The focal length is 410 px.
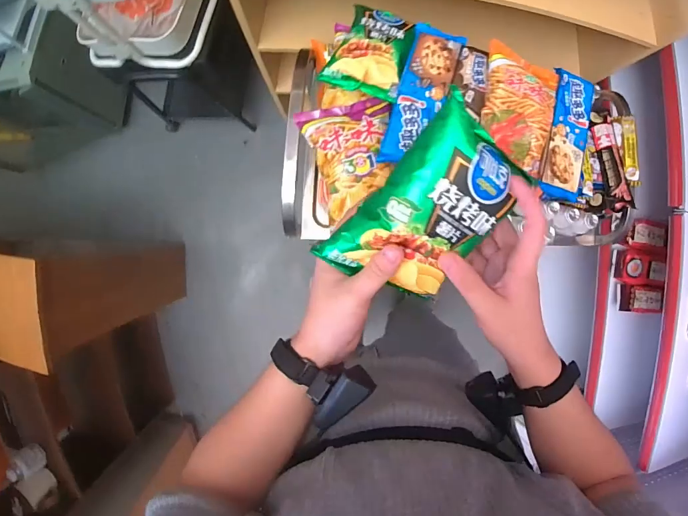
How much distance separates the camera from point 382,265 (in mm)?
348

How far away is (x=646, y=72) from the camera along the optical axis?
0.859 m

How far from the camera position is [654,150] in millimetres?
912

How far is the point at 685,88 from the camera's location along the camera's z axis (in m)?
0.675

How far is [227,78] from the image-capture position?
1105mm

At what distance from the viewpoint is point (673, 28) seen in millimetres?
505

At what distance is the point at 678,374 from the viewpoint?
719 millimetres

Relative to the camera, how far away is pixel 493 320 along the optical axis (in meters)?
0.343

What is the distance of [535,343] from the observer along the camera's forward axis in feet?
1.128
